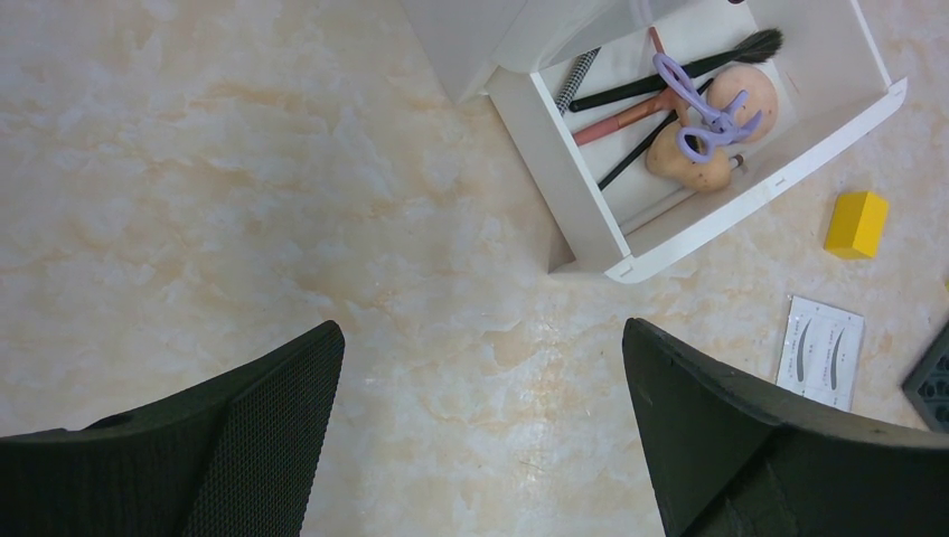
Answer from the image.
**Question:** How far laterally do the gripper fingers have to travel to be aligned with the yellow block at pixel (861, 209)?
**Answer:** right: 12.0 in

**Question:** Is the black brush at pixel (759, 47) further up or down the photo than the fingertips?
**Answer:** up

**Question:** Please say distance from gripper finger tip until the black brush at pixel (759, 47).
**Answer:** approximately 13.4 in

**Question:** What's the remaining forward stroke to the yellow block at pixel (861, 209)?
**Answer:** approximately 8.1 in

